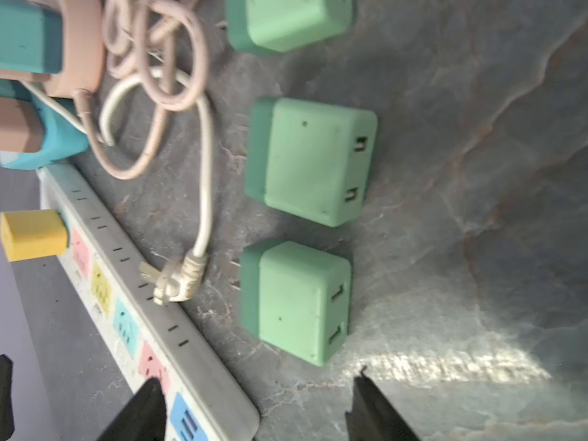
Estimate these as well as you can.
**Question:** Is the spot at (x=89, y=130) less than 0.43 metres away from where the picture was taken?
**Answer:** yes

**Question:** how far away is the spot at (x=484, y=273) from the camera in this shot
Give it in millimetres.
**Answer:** It's about 121 millimetres away.

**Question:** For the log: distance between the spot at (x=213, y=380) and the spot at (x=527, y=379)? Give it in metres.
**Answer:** Roughly 0.159 metres in a straight line.

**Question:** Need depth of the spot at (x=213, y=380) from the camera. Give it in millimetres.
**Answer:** It's about 204 millimetres away.

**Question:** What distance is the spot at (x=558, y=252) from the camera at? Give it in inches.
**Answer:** Roughly 4.3 inches.

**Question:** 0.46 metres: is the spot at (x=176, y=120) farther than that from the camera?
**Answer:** no

